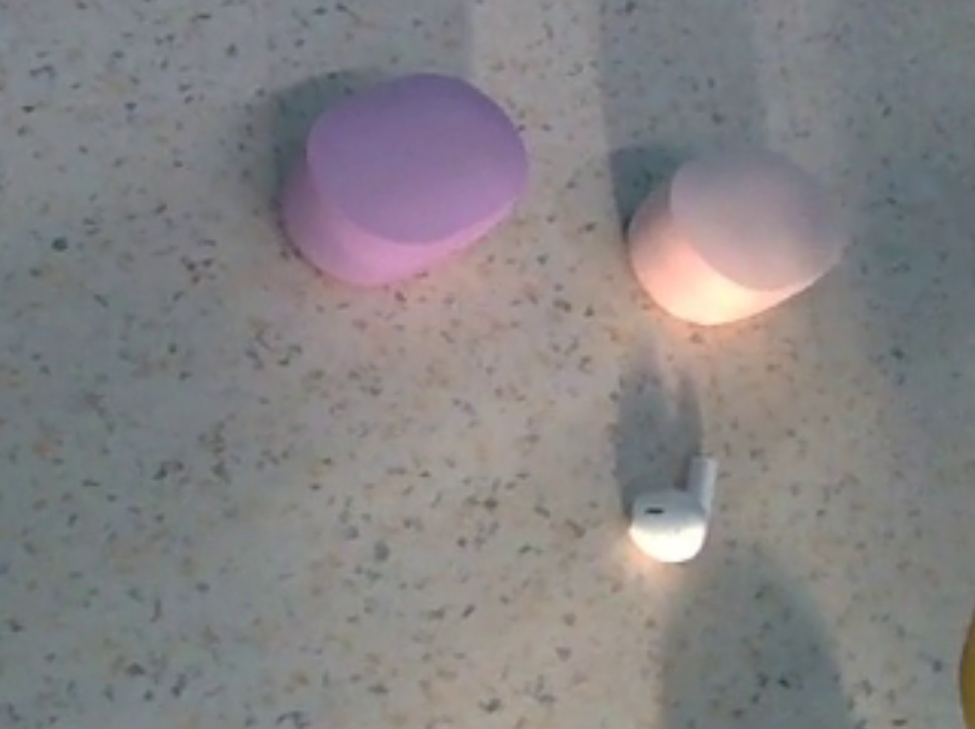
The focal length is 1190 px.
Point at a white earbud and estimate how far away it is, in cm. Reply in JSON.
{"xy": [669, 517], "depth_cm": 25.5}
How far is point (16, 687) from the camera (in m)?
0.196
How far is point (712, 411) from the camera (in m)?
0.291
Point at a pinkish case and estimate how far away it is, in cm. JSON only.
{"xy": [411, 165], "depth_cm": 25.9}
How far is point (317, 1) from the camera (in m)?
0.313
